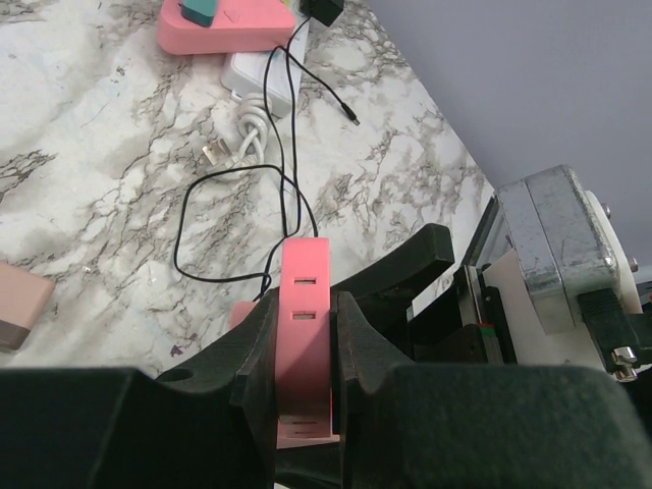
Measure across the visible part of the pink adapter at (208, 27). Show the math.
True size ≈ 13.0 cm
Edge pixels: (158, 27), (293, 27)
Size in the image = 293 - 158 = 135 px
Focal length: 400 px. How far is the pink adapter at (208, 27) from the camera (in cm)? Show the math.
Distance from the camera = focal length · true size / size in the image = 400 · 13.0 / 135 = 38.5 cm
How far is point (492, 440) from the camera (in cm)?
3.1
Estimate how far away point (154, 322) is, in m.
0.302
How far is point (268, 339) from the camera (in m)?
0.104
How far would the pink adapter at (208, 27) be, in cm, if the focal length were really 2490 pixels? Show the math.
Distance from the camera = focal length · true size / size in the image = 2490 · 13.0 / 135 = 239.8 cm
